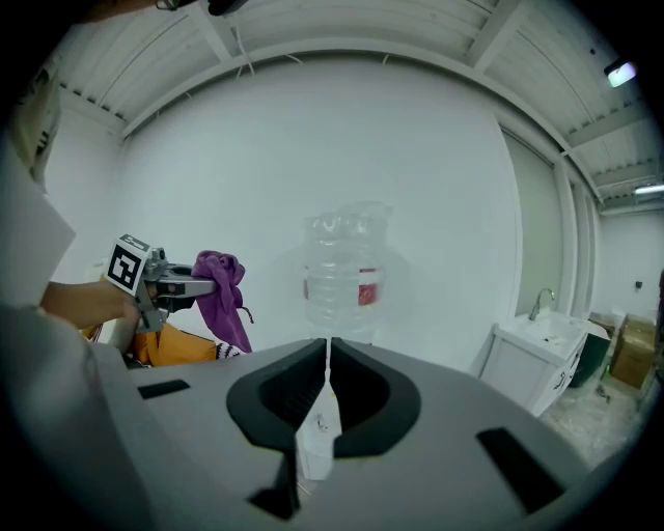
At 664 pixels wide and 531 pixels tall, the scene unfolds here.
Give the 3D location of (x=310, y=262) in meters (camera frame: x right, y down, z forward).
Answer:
(-0.067, -0.005, 0.463)

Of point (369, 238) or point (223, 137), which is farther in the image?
point (223, 137)

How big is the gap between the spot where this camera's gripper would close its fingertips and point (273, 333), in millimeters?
764

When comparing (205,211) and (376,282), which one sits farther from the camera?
(205,211)

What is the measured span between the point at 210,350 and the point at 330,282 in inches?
29.60

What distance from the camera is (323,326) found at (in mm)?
460

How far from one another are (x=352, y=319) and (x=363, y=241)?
0.761 feet

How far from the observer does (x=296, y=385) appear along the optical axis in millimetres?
73

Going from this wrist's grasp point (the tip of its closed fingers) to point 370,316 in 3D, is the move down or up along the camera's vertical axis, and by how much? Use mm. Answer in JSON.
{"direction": "down", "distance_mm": 108}

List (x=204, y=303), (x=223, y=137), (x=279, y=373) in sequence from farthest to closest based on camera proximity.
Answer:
(x=223, y=137), (x=204, y=303), (x=279, y=373)

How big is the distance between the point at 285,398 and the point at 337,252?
0.388 m

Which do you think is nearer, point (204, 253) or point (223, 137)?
point (204, 253)

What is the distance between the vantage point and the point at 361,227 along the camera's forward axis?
442 millimetres

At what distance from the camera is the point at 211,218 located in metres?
0.722

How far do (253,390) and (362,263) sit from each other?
40.5 cm

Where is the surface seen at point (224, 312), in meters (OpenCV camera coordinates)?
(-0.193, 0.086, 0.240)

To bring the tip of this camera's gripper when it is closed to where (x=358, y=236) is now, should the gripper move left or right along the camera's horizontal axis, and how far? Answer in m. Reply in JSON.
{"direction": "right", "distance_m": 0.079}

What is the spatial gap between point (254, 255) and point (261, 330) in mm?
389

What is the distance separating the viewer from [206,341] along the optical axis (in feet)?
2.131

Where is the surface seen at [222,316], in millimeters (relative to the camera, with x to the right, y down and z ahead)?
(-198, 94, 239)

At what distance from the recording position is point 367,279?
1.427ft

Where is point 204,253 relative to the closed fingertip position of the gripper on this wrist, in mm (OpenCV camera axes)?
(-227, -73, 132)

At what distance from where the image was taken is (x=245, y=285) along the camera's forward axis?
2.395 feet

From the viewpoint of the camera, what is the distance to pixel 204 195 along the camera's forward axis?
2.375 ft

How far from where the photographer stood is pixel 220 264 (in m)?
0.244

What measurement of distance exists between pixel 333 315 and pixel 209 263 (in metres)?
0.339

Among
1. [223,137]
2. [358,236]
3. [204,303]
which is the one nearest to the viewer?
[204,303]
